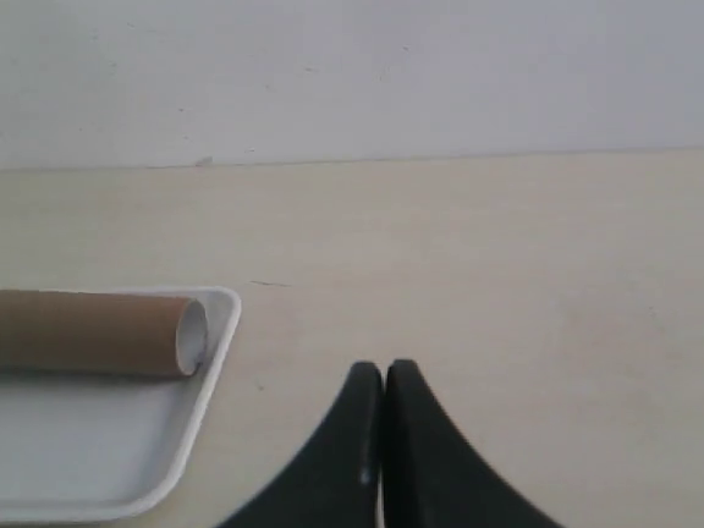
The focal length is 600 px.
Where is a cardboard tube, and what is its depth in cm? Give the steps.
Location: (53, 330)
Edge pixels: (100, 373), (104, 294)
Apparent span = sqrt((104 - 100)**2 + (373 - 294)**2) = 79 px
Physical span ~ 5.0 cm
Depth = focal length * physical span / apparent span = 600 * 5.0 / 79 = 38.0 cm
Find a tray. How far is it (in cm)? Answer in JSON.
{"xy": [95, 446], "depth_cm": 35.6}
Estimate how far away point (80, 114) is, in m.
0.67
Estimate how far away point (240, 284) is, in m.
0.49
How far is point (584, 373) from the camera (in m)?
0.39
